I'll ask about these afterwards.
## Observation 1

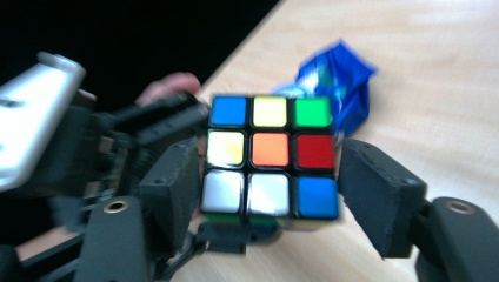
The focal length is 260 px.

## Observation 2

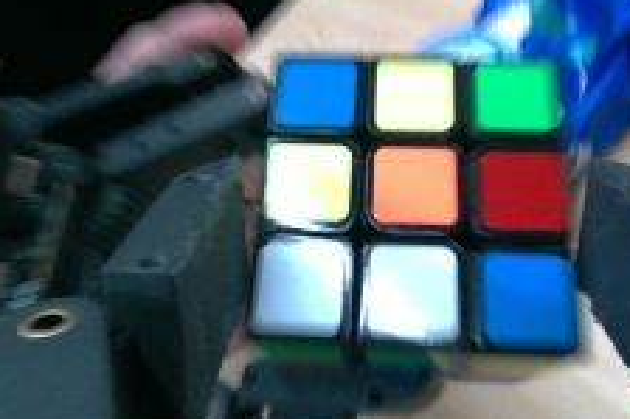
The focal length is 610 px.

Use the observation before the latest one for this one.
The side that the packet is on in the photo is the right.
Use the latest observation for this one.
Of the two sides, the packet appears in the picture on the right.
